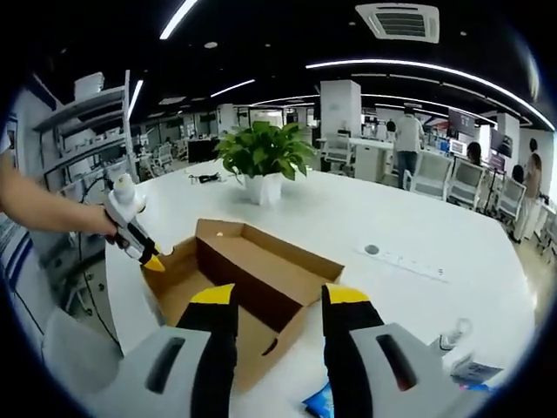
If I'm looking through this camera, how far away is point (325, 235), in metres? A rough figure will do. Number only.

0.52

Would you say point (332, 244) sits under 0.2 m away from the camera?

nope

